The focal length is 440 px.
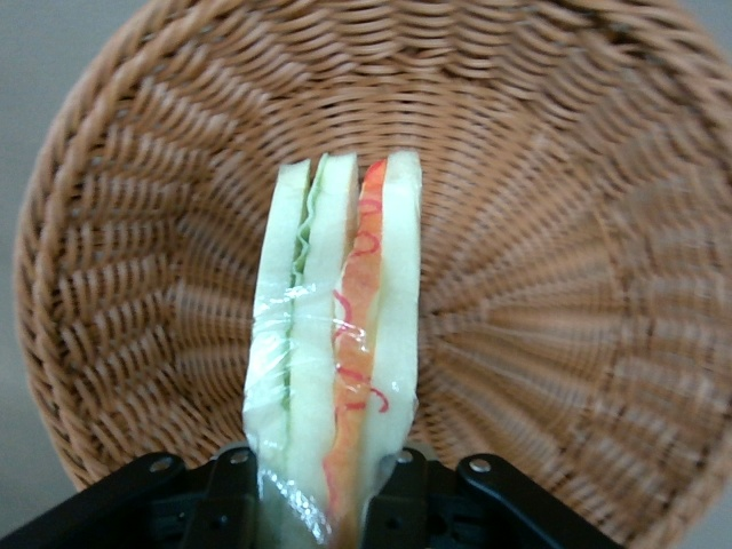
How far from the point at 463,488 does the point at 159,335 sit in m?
0.167

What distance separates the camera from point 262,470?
4.23 inches

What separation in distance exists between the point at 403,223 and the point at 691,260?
0.435 ft

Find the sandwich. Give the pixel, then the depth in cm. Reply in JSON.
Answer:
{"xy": [335, 343], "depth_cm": 11.7}

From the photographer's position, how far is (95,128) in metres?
0.152

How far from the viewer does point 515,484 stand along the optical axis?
0.104 m

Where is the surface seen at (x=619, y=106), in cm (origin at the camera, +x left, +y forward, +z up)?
(-9.6, 16.9, 6.7)

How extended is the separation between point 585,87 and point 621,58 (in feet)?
0.057

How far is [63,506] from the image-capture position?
3.89 inches

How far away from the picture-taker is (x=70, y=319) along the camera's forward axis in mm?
176

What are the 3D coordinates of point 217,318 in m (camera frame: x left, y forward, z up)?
(0.072, 0.211, -0.018)

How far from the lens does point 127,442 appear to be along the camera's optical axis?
196 millimetres

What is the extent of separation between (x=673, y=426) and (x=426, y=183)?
0.498 ft

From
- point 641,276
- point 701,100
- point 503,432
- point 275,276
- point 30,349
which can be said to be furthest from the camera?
point 503,432

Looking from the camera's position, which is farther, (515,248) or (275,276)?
(515,248)

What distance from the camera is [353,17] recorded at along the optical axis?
16.4 centimetres

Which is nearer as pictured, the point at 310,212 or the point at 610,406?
the point at 310,212

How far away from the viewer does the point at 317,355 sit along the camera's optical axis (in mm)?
116
